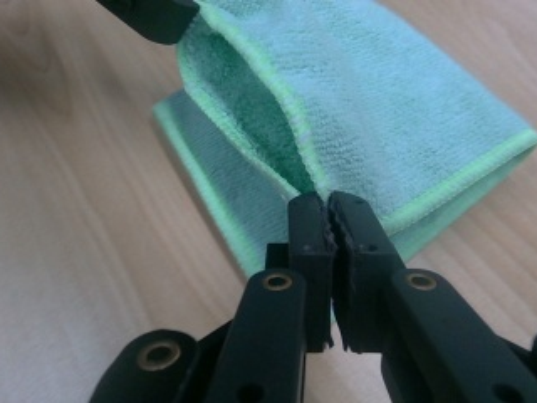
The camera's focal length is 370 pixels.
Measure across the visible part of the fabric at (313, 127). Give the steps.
True span: about 12.8 cm
Endpoints: (218, 223), (412, 29)
Span in the image = sqrt((412 - 218)^2 + (223 - 29)^2) = 274 px
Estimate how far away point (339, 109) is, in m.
0.118
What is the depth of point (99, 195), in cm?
16.6
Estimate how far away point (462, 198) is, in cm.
14.7
